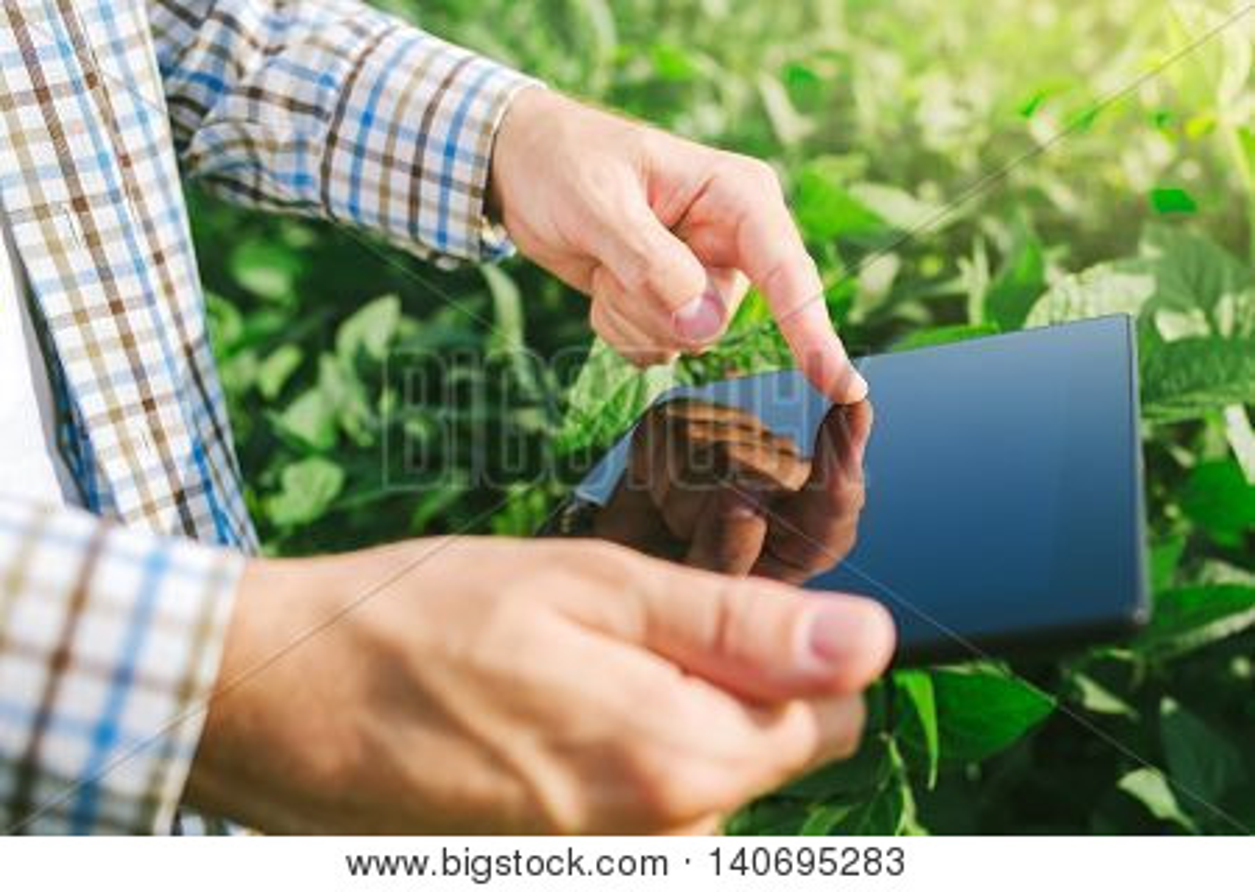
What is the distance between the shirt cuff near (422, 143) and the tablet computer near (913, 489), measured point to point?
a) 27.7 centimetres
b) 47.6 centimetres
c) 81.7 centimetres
a
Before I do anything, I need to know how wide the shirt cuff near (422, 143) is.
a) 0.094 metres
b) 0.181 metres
a
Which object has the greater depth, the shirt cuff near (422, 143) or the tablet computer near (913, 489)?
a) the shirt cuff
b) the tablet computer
a
